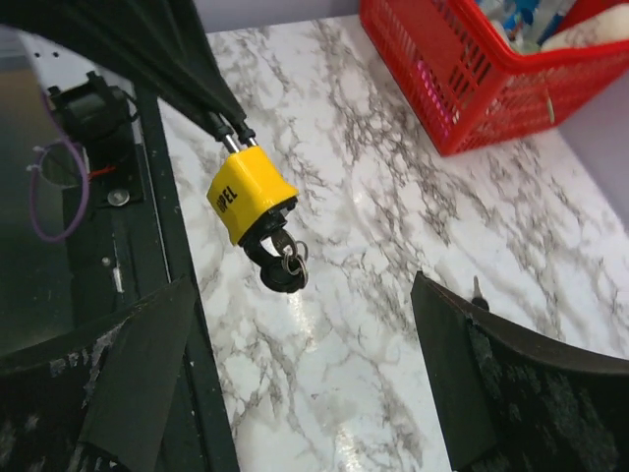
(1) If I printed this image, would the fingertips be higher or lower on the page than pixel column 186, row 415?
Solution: Higher.
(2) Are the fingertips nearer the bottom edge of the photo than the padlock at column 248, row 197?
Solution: Yes.
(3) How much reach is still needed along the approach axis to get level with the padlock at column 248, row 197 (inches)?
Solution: 2 in.
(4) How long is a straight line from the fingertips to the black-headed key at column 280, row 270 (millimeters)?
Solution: 63 mm.
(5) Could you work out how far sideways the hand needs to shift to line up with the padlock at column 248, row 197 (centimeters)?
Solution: Left: 3 cm.
